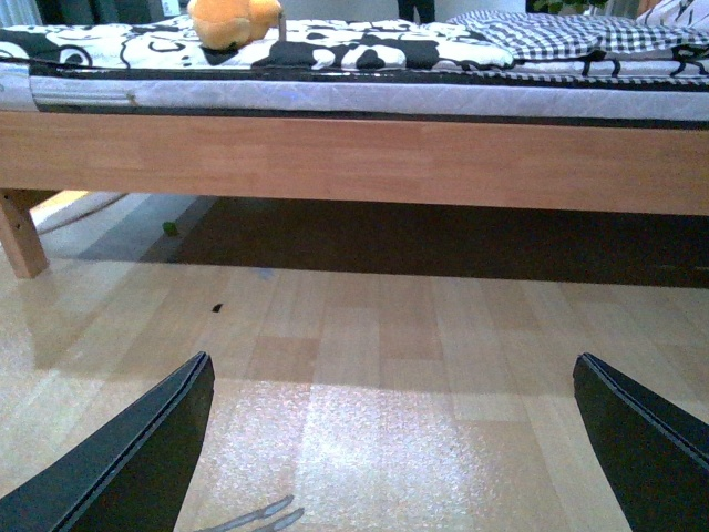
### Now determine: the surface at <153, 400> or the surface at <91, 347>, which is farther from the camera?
the surface at <91, 347>

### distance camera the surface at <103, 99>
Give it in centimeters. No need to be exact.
around 87 cm

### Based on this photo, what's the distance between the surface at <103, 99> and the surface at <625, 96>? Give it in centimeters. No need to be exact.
around 100 cm

